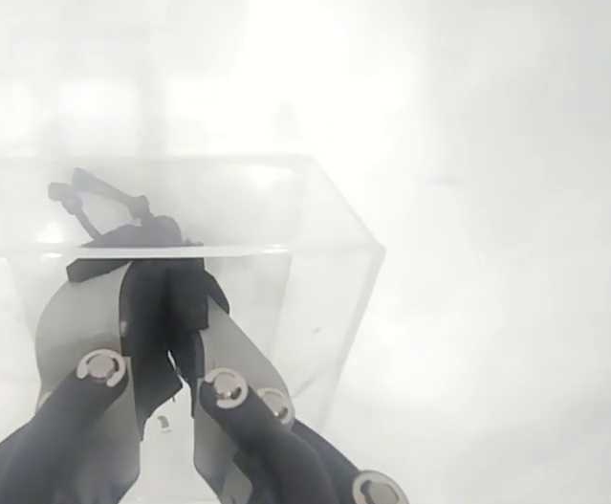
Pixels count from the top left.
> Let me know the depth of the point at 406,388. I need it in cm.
18.4 cm
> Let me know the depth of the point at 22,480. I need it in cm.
5.9 cm
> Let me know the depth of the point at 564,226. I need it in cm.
15.5 cm
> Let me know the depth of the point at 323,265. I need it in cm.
14.2 cm
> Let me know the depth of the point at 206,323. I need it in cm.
10.4 cm
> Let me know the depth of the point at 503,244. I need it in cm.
15.3 cm
